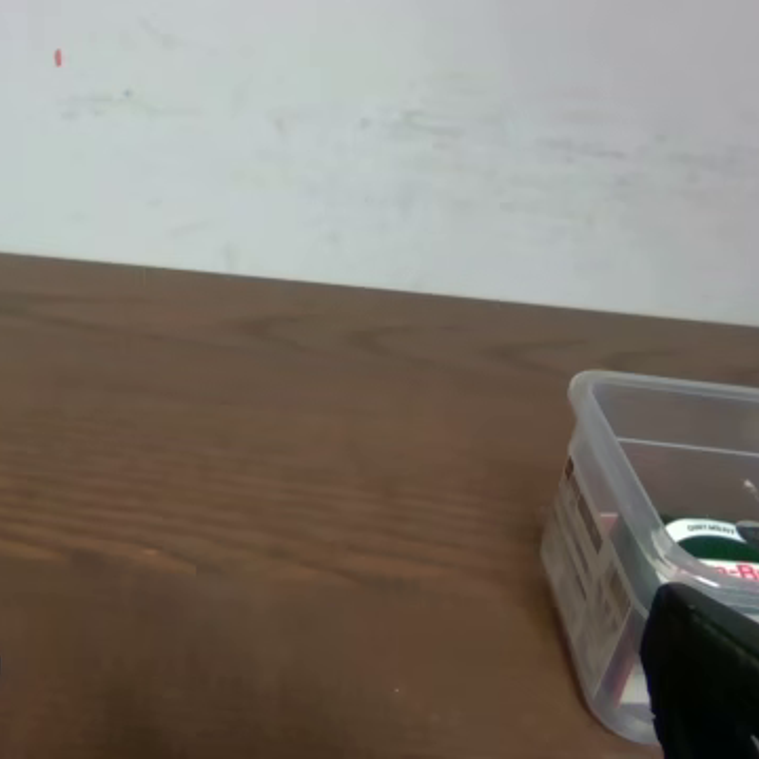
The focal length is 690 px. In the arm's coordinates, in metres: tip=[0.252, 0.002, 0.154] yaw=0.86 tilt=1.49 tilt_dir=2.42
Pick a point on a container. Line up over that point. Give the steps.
Container: at (688, 450)
Spot straight below the gripper: below the picture
Gap right in the picture ~ 0.199 m
Gap up in the picture ~ 0.200 m
Picture right, in the arm's axes = (cos(yaw), sin(yaw)) = (cos(0.86), sin(0.86)) = (0.652, 0.758)
Picture up, in the arm's axes = (-sin(yaw), cos(yaw)) = (-0.758, 0.652)
Move = gap right * picture right + gap up * picture up = 0.199 * (0.652, 0.758) + 0.200 * (-0.758, 0.652) = (-0.022, 0.281) m
New position = tip + move = (0.252, 0.002) + (-0.022, 0.281) = (0.230, 0.283) m
Distance to move = sqrt((-0.022)**2 + 0.281**2) = 0.282 m
Lined up before moving (within 0.02 m)? 0.282 >= 0.02, so no
